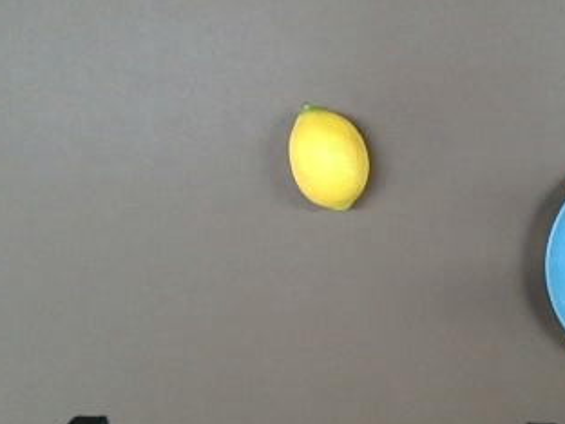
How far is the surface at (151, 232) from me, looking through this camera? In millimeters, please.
659 mm
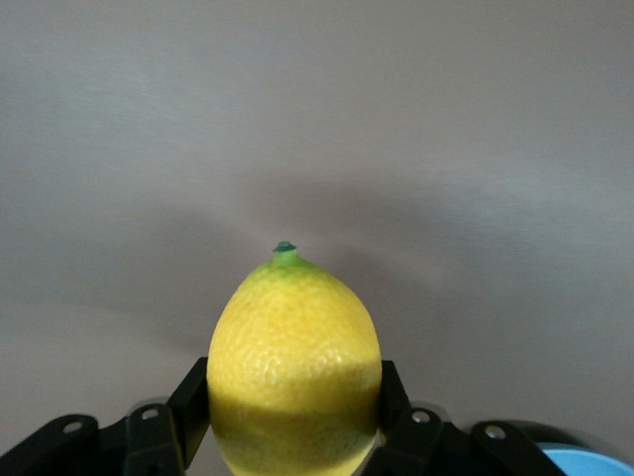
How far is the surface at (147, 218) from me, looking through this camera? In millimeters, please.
218 mm
